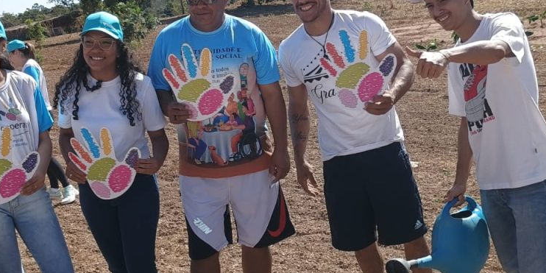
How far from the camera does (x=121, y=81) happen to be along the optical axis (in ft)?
11.1

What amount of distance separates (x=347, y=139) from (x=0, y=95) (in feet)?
5.64

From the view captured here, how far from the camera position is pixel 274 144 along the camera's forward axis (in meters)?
3.67

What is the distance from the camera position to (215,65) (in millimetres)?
3485

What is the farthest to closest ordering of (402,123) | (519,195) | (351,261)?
(402,123) → (351,261) → (519,195)

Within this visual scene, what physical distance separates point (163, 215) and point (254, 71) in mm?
3111

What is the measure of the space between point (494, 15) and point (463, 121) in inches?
20.0

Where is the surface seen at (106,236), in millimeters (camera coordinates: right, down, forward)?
(-831, 499, 3419)

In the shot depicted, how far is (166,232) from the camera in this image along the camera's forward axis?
5939 mm

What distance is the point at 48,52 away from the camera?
22138 mm

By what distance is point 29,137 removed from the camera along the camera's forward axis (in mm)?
3275

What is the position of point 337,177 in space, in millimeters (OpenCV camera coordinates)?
(337, 216, 3653)

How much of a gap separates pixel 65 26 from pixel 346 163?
34.2 m

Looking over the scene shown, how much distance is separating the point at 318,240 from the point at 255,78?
208 cm

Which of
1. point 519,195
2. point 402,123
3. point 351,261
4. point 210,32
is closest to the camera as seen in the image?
point 519,195

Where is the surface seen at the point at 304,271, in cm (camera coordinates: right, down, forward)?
(21, 93, 478)

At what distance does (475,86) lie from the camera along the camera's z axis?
3013mm

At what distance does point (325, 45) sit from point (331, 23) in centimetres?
12

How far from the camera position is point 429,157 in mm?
7272

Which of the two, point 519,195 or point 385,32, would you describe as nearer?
point 519,195

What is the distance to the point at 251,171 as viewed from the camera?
3611 millimetres

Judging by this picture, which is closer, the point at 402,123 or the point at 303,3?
the point at 303,3

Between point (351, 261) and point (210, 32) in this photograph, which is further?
point (351, 261)
